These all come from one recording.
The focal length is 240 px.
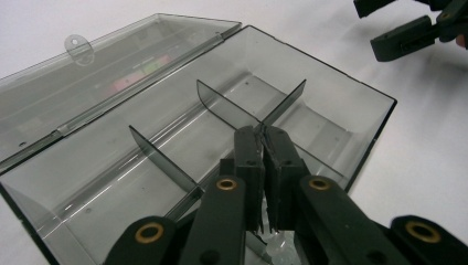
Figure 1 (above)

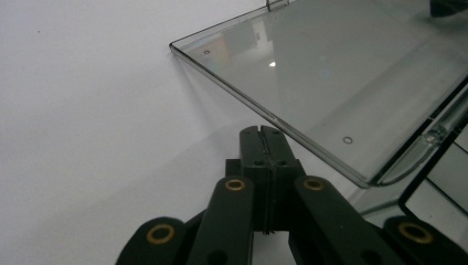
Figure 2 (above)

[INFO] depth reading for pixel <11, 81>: 0.117 meters.
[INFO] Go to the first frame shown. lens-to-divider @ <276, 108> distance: 0.167 meters.
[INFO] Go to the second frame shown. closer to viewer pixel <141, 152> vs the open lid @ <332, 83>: Pixel <141, 152>.
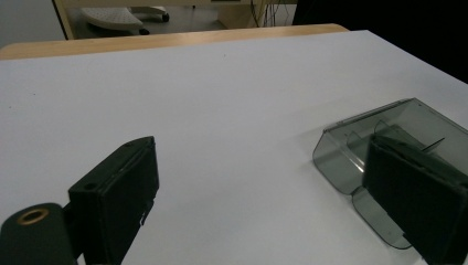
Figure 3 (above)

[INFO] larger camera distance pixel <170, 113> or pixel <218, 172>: Pixel <170, 113>.
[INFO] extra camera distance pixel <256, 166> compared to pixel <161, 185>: 0.035 meters.
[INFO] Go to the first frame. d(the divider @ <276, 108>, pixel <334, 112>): 0.057 meters.
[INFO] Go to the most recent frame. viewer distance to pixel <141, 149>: 0.080 meters.
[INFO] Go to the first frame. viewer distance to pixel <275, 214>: 0.079 meters.
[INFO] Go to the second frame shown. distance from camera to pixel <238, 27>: 0.159 meters.
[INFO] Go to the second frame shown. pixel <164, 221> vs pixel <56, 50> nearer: Pixel <164, 221>.
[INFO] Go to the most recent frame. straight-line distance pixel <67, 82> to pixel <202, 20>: 1.971 meters.
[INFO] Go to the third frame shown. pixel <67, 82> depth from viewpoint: 0.316 meters.
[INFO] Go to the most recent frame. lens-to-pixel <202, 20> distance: 2.066 meters.
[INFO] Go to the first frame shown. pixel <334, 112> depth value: 0.191 meters.
